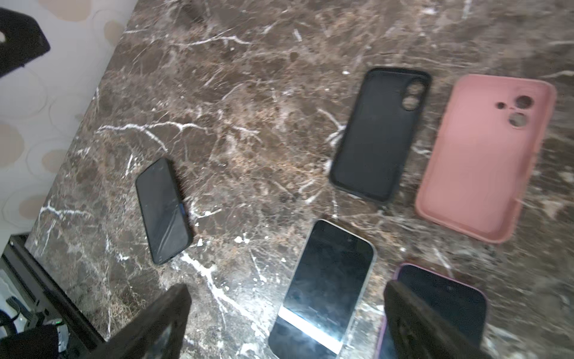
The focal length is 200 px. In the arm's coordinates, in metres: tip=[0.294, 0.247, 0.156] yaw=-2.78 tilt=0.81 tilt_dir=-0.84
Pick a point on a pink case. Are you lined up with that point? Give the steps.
Pink case: pixel (483, 159)
Where the gripper would land if it went straight down: (329, 261)
Offset right in the image ≈ 0.153 m
Offset up in the image ≈ 0.092 m
Image right, in the arm's axes = (cos(yaw), sin(yaw)) = (cos(-2.78), sin(-2.78)) = (-0.935, -0.354)
Image up, in the arm's axes = (-sin(yaw), cos(yaw)) = (0.354, -0.935)
Move = offset right × image right + offset up × image up = 0.153 × (-0.935, -0.354) + 0.092 × (0.354, -0.935) = (-0.110, -0.140) m
Goal = tip + move = (0.294, 0.247) + (-0.110, -0.140) = (0.184, 0.107) m
Length of the move = √((-0.110)² + (-0.140)²) = 0.178 m
Lined up (within 0.02 m)? 0.178 ≥ 0.02, so no
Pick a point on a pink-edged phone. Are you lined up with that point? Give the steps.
Pink-edged phone: pixel (455, 299)
Where the gripper would land if it went straight down: (329, 261)
Offset right in the image ≈ 0.107 m
Offset up in the image ≈ -0.027 m
Image right, in the arm's axes = (cos(yaw), sin(yaw)) = (cos(-2.78), sin(-2.78)) = (-0.935, -0.354)
Image up, in the arm's axes = (-sin(yaw), cos(yaw)) = (0.354, -0.935)
Move = offset right × image right + offset up × image up = 0.107 × (-0.935, -0.354) + (-0.027) × (0.354, -0.935) = (-0.110, -0.013) m
Goal = tip + move = (0.294, 0.247) + (-0.110, -0.013) = (0.184, 0.234) m
Length of the move = √((-0.110)² + (-0.013)²) = 0.111 m
Lined up (within 0.02 m)? 0.111 ≥ 0.02, so no
